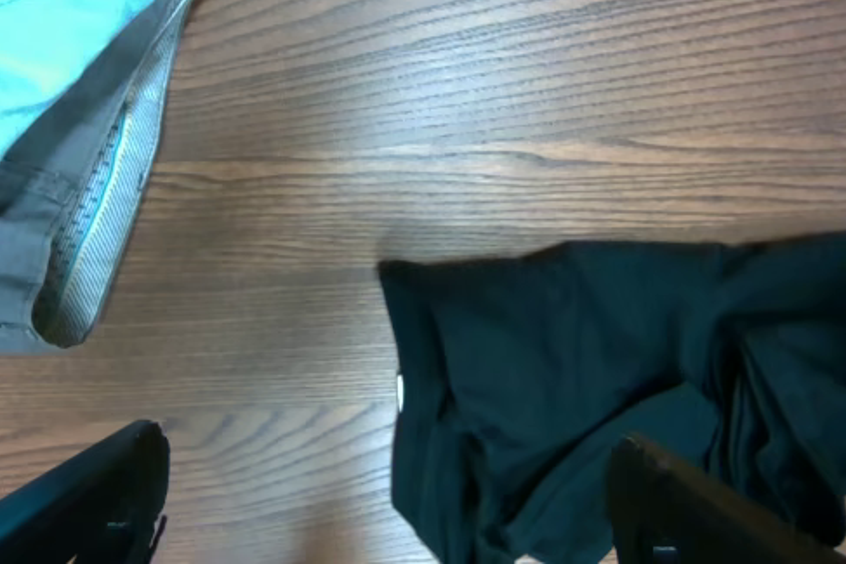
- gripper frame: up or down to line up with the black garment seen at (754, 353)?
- down
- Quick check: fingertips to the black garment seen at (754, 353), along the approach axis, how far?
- 20.0 cm
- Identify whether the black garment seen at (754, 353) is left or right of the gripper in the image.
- right
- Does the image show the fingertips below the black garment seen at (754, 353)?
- yes
